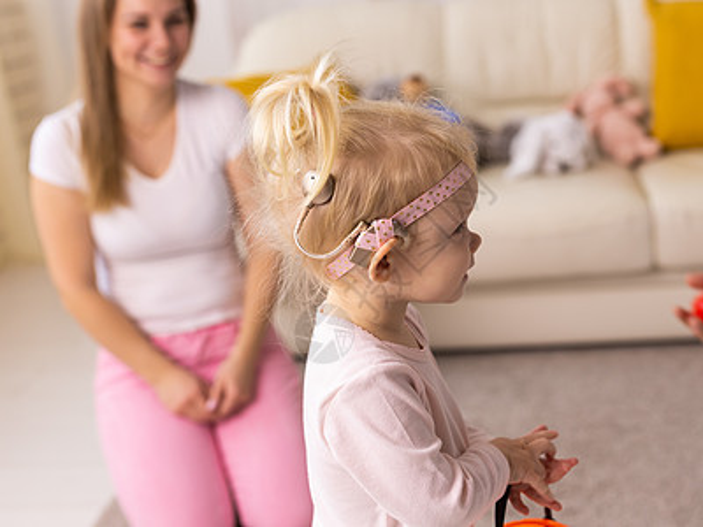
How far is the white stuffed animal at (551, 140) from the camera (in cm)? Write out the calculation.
Edge pixels: (504, 171), (598, 155)
Physical size ≈ 25.9 cm
Size in the image = √((598 − 504)² + (171 − 155)²) = 95 px
Focal length ≈ 910 px
Depth = focal length × physical size ÷ size in the image = 910 × 25.9 ÷ 95 = 248.1 cm
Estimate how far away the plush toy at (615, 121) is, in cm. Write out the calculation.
Edge pixels: (592, 85), (649, 159)
Physical size ≈ 27.1 cm
Size in the image = √((649 − 592)² + (159 − 85)²) = 93 px
Depth = focal length × physical size ÷ size in the image = 910 × 27.1 ÷ 93 = 265.2 cm
